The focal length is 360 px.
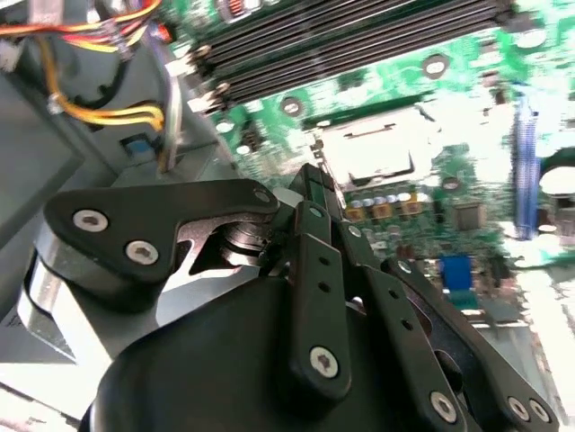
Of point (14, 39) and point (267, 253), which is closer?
point (267, 253)

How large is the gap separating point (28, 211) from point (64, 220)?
0.575 feet

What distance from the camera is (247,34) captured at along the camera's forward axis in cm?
16.8

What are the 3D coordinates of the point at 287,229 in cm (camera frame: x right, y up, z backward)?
(0.0, -0.5, -11.9)

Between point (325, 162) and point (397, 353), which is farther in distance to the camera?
point (325, 162)

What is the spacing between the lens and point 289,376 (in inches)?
2.38

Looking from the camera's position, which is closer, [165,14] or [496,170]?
[165,14]

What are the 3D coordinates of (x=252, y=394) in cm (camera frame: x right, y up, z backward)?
(-0.6, -3.1, -6.1)

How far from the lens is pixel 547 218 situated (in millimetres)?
209

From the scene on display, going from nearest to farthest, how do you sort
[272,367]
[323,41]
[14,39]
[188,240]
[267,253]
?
[272,367]
[188,240]
[267,253]
[323,41]
[14,39]

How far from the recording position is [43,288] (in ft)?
0.24

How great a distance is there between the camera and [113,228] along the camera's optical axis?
7.6 cm

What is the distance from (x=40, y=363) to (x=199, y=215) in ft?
0.35

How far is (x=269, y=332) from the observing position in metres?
0.07

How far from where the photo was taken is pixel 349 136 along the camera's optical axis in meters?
0.20

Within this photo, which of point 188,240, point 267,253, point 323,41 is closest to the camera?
point 188,240

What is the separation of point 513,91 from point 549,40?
0.02 metres

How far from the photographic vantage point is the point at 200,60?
0.579 feet

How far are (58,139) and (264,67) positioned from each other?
153mm

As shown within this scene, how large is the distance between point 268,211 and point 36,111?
19.9 cm

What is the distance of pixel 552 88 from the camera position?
165 mm

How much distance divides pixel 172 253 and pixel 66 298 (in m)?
0.02

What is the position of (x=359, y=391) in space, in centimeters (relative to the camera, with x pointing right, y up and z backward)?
(1.5, -3.6, -7.1)
